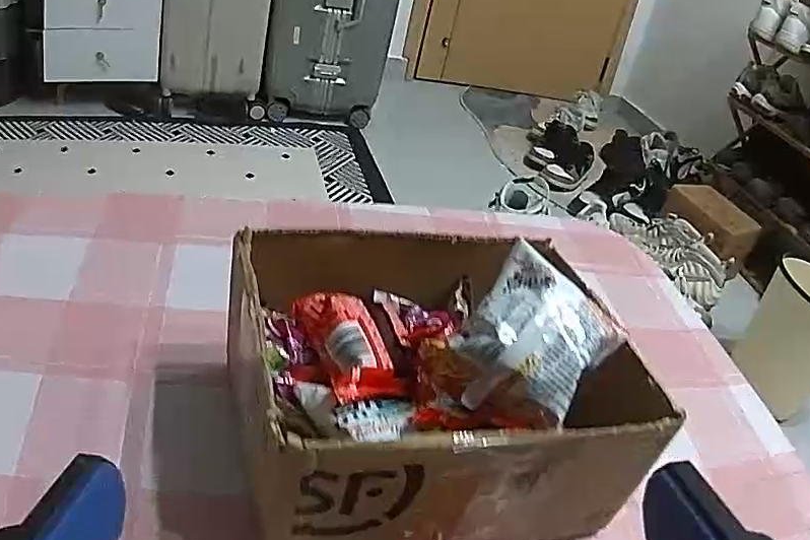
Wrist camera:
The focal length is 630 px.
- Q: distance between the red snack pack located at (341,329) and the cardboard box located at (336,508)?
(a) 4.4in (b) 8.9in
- a
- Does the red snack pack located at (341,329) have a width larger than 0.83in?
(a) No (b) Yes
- b
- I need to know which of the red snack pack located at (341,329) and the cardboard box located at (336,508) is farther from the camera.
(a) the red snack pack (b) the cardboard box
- a
